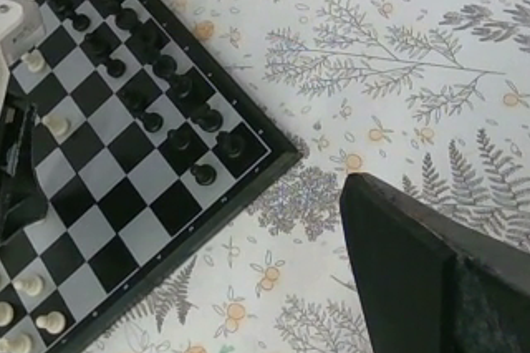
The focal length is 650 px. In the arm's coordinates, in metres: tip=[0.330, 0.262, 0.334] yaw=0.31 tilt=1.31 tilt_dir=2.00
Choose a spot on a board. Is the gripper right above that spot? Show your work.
Board: pixel (130, 211)
Where the gripper would land: (382, 319)
Error right in the image ≈ -0.170 m
Error up in the image ≈ 0.086 m
Image right, in the arm's axes = (cos(yaw), sin(yaw)) = (cos(0.31), sin(0.31)) = (0.952, 0.305)
Image up, in the arm's axes = (-sin(yaw), cos(yaw)) = (-0.305, 0.952)
Move = error right * image right + error up * image up = -0.170 * (0.952, 0.305) + 0.086 * (-0.305, 0.952) = (-0.188, 0.030) m
Target = tip + move = (0.330, 0.262) + (-0.188, 0.030) = (0.142, 0.292) m
Distance to move = sqrt((-0.188)^2 + 0.030^2) = 0.190 m
Lined up (within 0.02 m)? 0.190 >= 0.02, so no
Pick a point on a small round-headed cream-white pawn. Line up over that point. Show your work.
Small round-headed cream-white pawn: pixel (53, 322)
Where the gripper would land: (382, 319)
Error right in the image ≈ -0.233 m
Error up in the image ≈ 0.009 m
Image right, in the arm's axes = (cos(yaw), sin(yaw)) = (cos(0.31), sin(0.31)) = (0.952, 0.305)
Image up, in the arm's axes = (-sin(yaw), cos(yaw)) = (-0.305, 0.952)
Move = error right * image right + error up * image up = -0.233 * (0.952, 0.305) + 0.009 * (-0.305, 0.952) = (-0.225, -0.062) m
Target = tip + move = (0.330, 0.262) + (-0.225, -0.062) = (0.105, 0.200) m
Distance to move = sqrt((-0.225)^2 + (-0.062)^2) = 0.233 m
Lined up before moving (within 0.02 m)? 0.233 >= 0.02, so no
